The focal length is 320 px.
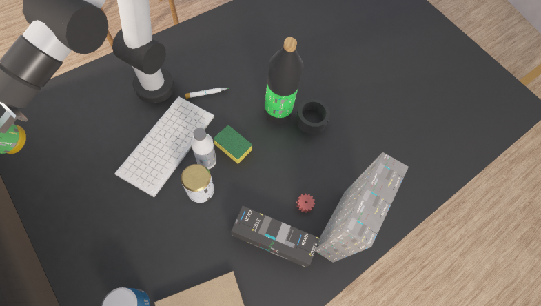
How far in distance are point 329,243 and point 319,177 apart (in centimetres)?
26.1

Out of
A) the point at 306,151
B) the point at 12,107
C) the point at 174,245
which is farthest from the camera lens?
the point at 306,151

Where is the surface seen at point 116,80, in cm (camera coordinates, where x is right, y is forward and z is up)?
(-49.1, 104.1, 23.2)

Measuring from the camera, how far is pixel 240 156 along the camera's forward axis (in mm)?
925

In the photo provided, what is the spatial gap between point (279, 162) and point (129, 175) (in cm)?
42.2

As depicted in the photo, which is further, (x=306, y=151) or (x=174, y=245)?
(x=306, y=151)

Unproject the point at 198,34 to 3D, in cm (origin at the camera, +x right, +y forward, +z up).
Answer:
(-25.2, 114.6, 41.8)

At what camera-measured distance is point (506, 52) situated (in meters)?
2.25

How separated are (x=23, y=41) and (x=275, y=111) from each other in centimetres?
59.1

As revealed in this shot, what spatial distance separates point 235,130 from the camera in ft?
3.14

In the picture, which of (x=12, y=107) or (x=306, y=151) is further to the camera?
(x=306, y=151)

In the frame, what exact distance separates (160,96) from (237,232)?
48.8 cm

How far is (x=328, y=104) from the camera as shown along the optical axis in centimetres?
106.7

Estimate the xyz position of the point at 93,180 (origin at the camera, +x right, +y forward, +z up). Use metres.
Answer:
(-0.491, 0.902, -0.075)

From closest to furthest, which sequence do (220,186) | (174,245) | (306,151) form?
(174,245), (220,186), (306,151)

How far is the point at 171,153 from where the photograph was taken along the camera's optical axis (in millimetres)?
934

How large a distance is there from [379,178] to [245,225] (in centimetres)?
34.9

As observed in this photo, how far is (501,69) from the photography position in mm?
1190

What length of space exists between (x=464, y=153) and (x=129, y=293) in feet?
3.38

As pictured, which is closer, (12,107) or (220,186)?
(12,107)

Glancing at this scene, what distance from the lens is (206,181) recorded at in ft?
2.66

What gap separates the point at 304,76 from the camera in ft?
3.63

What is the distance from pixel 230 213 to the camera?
892 millimetres
